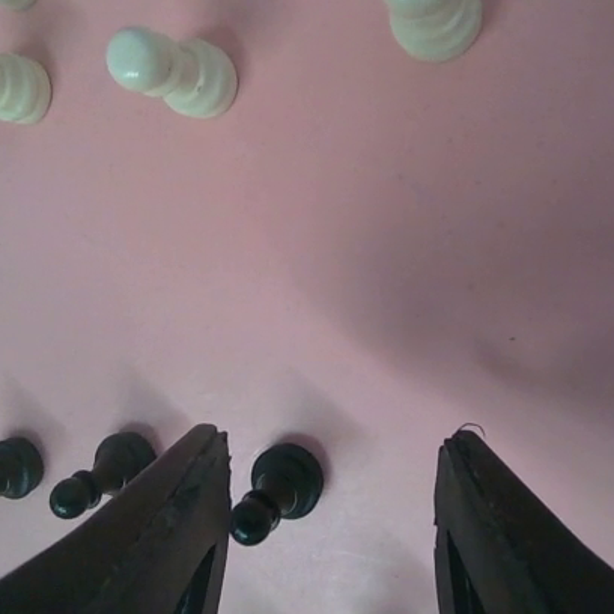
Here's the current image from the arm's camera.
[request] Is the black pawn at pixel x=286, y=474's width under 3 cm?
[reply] yes
